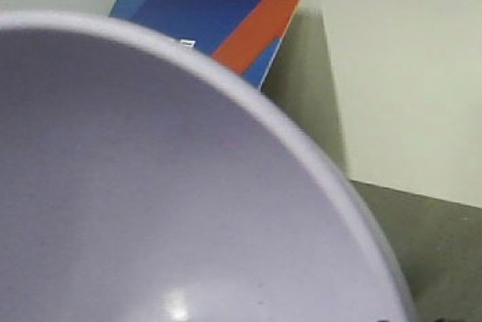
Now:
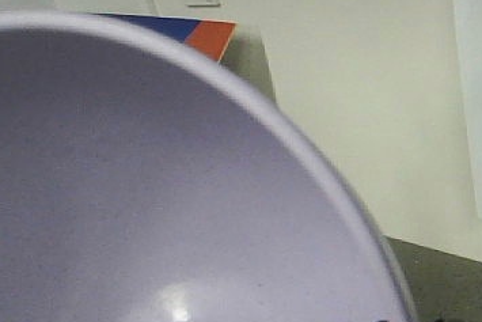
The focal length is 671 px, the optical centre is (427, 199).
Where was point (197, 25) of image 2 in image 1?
[261, 0]
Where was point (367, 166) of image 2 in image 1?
[419, 131]
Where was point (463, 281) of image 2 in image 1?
out of view
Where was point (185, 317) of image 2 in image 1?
moved
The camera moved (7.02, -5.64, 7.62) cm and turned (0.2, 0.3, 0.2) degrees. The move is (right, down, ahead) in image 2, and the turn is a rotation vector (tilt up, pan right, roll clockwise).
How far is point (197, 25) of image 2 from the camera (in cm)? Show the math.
In image 1: (261, 0)
Lens distortion: small
Corrected for the turn = (261, 0) rotated by (-0.2, -0.3, -0.2) degrees = (257, 3)
Shift in x = 257 - 197 = 60 px
Pixels from centre = 257 - 427 = -170 px
Depth = (focal length * move right - pixels from centre * move ahead) / shift = (671 * 7.02 - (-170) * 7.62) / 60 = (4710.42 - (-1295.4)) / 60 = 6005.82 / 60 = 100.1 cm
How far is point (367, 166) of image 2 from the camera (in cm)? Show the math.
In image 1: (419, 131)
Lens distortion: small
Corrected for the turn = (419, 131) rotated by (-0.2, -0.3, -0.2) degrees = (415, 133)
Shift in x = 415 - 367 = 48 px
Pixels from centre = 415 - 427 = -12 px
Depth = (focal length * move right - pixels from centre * move ahead) / shift = (671 * 7.02 - (-12) * 7.62) / 48 = (4710.42 - (-91.44)) / 48 = 4801.86 / 48 = 100.0 cm
